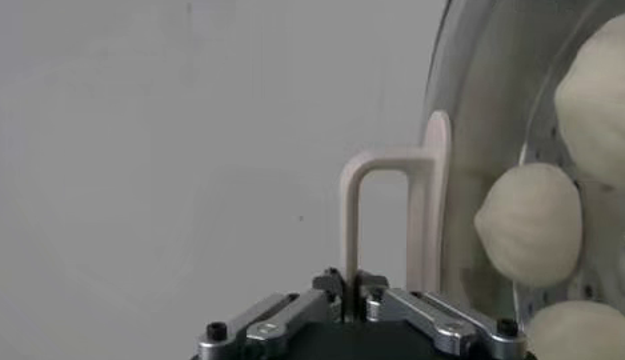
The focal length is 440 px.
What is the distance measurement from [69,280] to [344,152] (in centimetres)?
36.8

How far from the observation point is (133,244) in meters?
0.525

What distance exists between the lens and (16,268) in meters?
0.543

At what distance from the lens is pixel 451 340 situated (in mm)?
151

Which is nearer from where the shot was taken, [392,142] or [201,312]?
[392,142]

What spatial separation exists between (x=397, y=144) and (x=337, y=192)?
8.7 cm

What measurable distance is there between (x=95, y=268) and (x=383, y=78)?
1.339ft

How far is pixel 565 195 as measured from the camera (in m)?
0.246

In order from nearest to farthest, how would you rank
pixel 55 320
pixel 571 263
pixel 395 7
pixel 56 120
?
pixel 571 263 < pixel 395 7 < pixel 56 120 < pixel 55 320

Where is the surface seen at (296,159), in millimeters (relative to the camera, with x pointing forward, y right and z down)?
(497, -18, -23)

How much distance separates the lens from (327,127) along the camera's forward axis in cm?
49.0

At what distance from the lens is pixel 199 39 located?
0.480 meters

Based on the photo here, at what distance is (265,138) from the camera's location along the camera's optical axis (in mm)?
494

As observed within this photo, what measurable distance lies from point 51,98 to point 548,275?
527 mm

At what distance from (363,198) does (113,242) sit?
300 millimetres

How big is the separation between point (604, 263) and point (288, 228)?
1.109 feet

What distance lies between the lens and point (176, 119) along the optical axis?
497 mm

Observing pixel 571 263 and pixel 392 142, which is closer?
pixel 571 263

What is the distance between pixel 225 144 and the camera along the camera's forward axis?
49.7 cm

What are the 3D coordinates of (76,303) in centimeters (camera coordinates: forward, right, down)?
(54.4, -28.9, 15.1)

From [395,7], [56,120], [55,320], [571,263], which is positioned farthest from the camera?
[55,320]

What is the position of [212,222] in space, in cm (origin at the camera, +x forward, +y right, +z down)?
(51.3, -11.6, 4.9)
